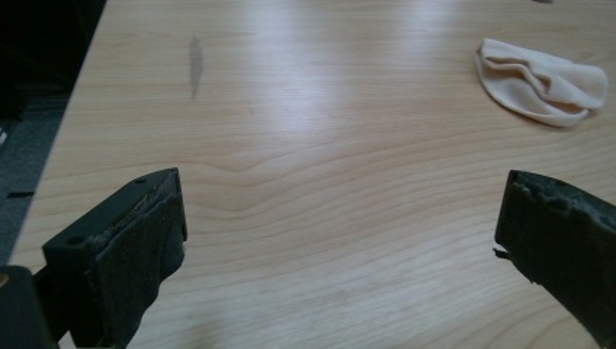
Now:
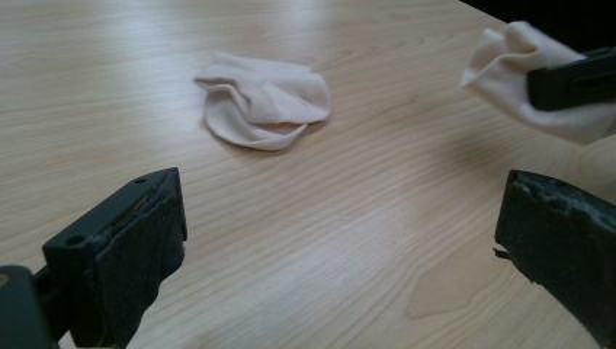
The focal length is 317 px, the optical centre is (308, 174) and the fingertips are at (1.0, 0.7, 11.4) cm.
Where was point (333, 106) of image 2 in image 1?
[607, 99]
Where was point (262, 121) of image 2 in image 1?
[556, 99]
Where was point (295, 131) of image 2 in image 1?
[581, 113]
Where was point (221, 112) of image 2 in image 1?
[507, 87]
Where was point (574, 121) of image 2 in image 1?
out of view
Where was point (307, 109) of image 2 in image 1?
[586, 96]
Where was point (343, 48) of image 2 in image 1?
[582, 50]
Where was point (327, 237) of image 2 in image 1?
out of view
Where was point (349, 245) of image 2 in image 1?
out of view
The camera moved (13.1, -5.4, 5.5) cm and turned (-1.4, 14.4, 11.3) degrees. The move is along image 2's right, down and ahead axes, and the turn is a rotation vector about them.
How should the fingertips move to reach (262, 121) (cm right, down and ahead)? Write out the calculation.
Match in image 1: (556, 99)
Lens distortion: small
With the camera's turn undone = (556, 99) rotated by (1.4, -14.4, -11.3) degrees = (432, 68)
Disparity in x = 432 - 262 = 170 px
Pixels from centre = 432 - 308 = 124 px
Depth = (focal length × move right - pixels from centre × move ahead) / disparity = (317 × 13.1 - 124 × 5.5) / 170 = (4152.7 - 682) / 170 = 3470.7 / 170 = 20.4 cm
Right of the camera = (x - centre x) × depth / focal length = (262 - 308) × 20.4 / 317 = -3.0 cm
Down from the camera = (y - centre y) × depth / focal length = (121 - 174) × 20.4 / 317 = -3.4 cm
Offset = (right, down, depth) - fingertips = (-3.0, -3.4, 20.4) - (1.0, 0.7, 11.4) = (-4.0, -4.1, 9.0) cm
Would the fingertips close on that exact spot? no
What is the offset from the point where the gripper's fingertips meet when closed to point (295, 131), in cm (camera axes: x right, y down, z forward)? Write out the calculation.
Match in image 1: (581, 113)
Lens distortion: small
With the camera's turn undone = (581, 113) rotated by (1.4, -14.4, -11.3) degrees = (452, 77)
Disparity in x = 452 - 295 = 157 px
Pixels from centre = 452 - 308 = 144 px
Depth = (focal length × move right - pixels from centre × move ahead) / disparity = (317 × 13.1 - 144 × 5.5) / 157 = (4152.7 - 792) / 157 = 3360.7 / 157 = 21.4 cm
Right of the camera = (x - centre x) × depth / focal length = (295 - 308) × 21.4 / 317 = -0.9 cm
Down from the camera = (y - centre y) × depth / focal length = (131 - 174) × 21.4 / 317 = -2.9 cm
Offset = (right, down, depth) - fingertips = (-0.9, -2.9, 21.4) - (1.0, 0.7, 11.4) = (-1.9, -3.6, 10.0) cm
Would the fingertips close on that exact spot? no
